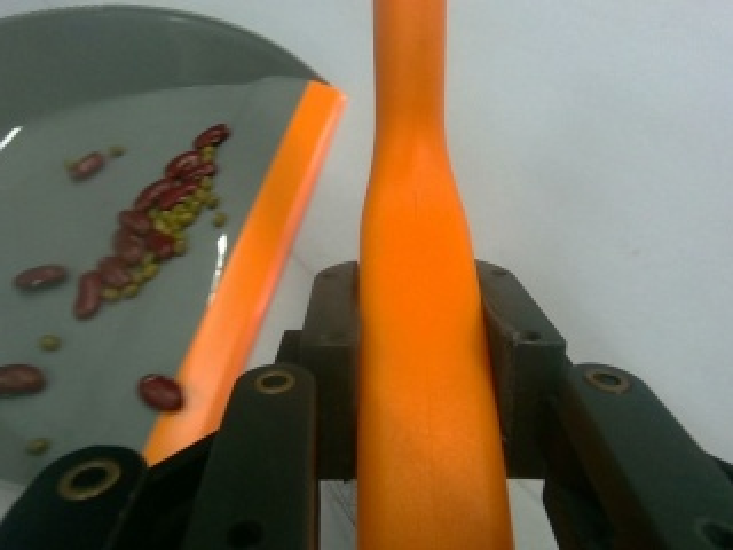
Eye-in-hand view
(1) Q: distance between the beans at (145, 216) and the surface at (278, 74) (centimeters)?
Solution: 9.0
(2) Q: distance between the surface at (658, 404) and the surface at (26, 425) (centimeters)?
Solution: 16.4
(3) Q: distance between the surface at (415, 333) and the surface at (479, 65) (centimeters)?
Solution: 17.6
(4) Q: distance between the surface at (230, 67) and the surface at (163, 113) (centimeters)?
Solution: 3.8
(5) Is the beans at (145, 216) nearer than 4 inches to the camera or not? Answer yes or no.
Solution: no
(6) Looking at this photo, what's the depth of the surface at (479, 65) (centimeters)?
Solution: 22.2
